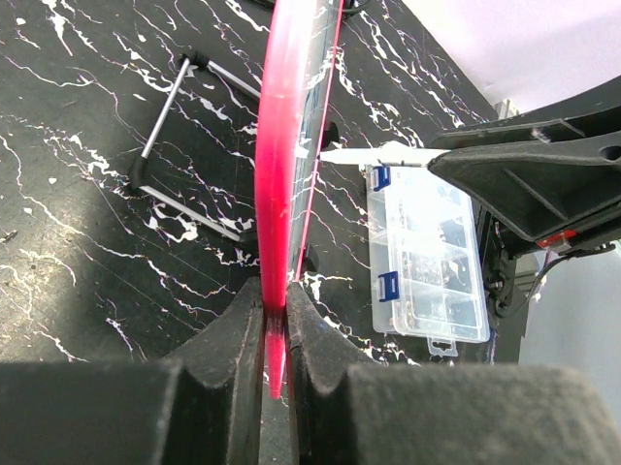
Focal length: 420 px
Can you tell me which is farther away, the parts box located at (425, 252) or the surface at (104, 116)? parts box located at (425, 252)
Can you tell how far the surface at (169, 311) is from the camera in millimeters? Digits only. 297
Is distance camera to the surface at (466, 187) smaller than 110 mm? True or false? false
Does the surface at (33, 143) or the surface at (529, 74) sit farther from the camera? surface at (529, 74)
